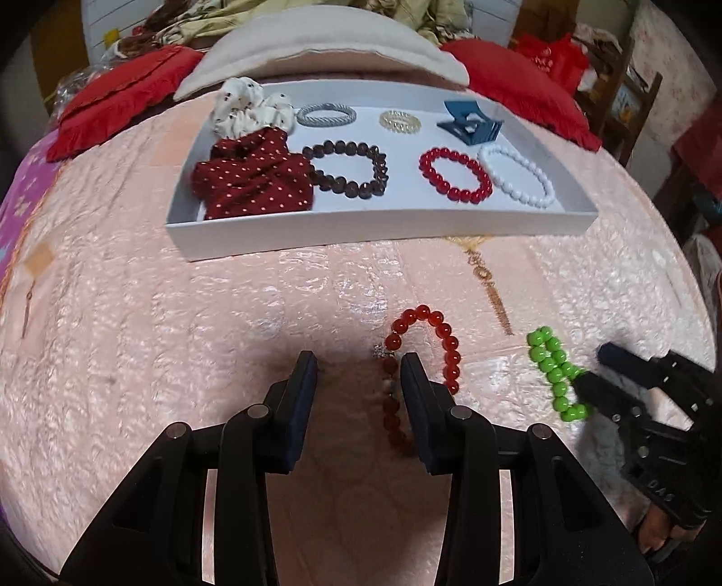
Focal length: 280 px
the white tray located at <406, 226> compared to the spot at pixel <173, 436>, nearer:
The spot at pixel <173, 436>.
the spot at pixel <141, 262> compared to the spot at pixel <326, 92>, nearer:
The spot at pixel <141, 262>.
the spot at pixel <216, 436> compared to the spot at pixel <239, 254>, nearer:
The spot at pixel <216, 436>.
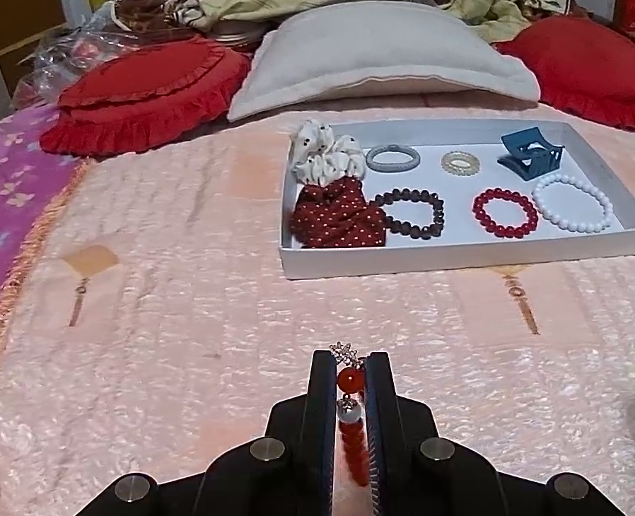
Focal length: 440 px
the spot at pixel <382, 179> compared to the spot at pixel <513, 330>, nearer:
The spot at pixel <513, 330>.
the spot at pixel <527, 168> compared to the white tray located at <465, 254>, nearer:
The white tray located at <465, 254>.
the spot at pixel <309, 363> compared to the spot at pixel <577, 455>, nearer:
The spot at pixel <577, 455>.
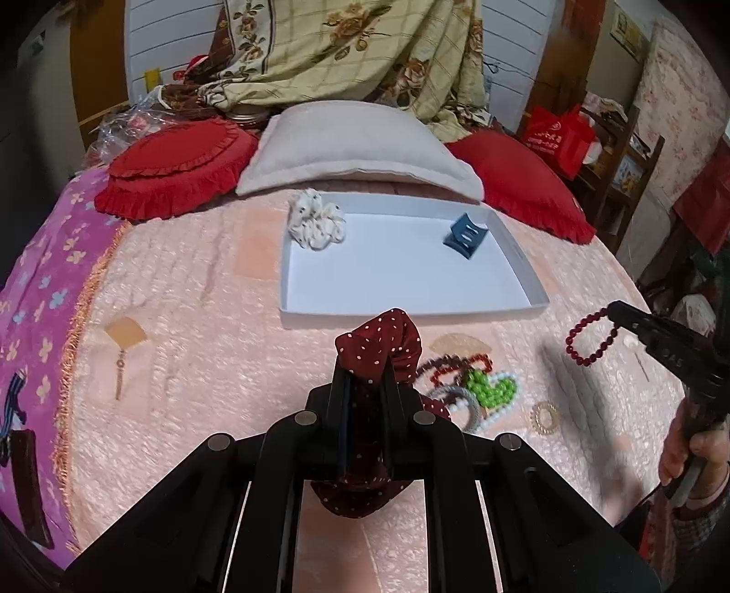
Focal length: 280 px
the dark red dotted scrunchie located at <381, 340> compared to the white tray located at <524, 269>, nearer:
The dark red dotted scrunchie.
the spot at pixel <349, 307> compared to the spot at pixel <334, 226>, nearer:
The spot at pixel <349, 307>.
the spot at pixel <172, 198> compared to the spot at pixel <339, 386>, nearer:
The spot at pixel <339, 386>.
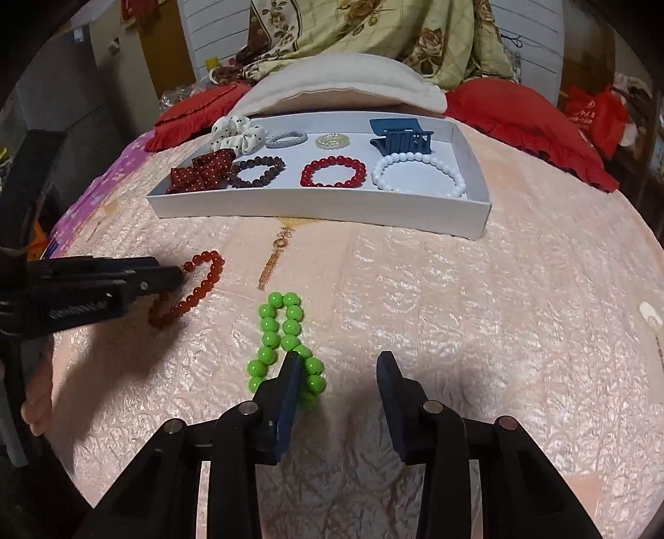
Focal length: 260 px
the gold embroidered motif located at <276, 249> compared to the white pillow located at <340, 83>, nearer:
The gold embroidered motif.
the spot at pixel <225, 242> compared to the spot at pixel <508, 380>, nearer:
The spot at pixel <508, 380>.
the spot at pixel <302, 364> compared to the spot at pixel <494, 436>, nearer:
The spot at pixel <494, 436>.
